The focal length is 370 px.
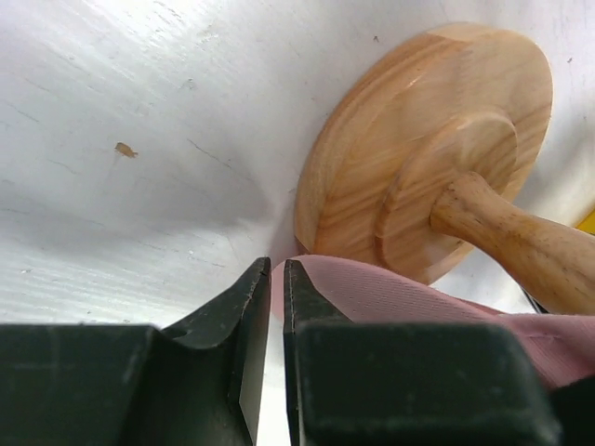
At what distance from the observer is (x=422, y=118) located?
0.150 metres

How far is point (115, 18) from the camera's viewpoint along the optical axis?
9.9 cm

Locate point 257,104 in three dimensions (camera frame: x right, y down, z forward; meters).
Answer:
(-0.012, -0.045, 0.134)

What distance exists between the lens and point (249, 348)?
0.092m

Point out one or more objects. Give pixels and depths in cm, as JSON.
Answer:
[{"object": "wooden stand", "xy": [418, 139], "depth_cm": 15.5}, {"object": "pink cap", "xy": [418, 308], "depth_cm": 12.4}]

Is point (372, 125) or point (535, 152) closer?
point (372, 125)

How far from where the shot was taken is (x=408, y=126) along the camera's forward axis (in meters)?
0.149

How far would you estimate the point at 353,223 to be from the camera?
166mm

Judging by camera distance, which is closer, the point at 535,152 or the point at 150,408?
the point at 150,408

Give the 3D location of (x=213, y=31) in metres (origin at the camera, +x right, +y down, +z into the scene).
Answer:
(-0.024, -0.061, 0.112)

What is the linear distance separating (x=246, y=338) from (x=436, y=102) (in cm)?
12.0

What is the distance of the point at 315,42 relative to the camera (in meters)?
0.131

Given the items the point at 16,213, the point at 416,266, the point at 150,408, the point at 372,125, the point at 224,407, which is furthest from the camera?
the point at 416,266

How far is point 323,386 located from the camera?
3.1 cm

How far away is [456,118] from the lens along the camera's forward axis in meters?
0.159

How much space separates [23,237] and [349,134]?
12.1 centimetres

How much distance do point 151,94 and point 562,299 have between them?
167mm

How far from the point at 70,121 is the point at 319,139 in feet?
0.297
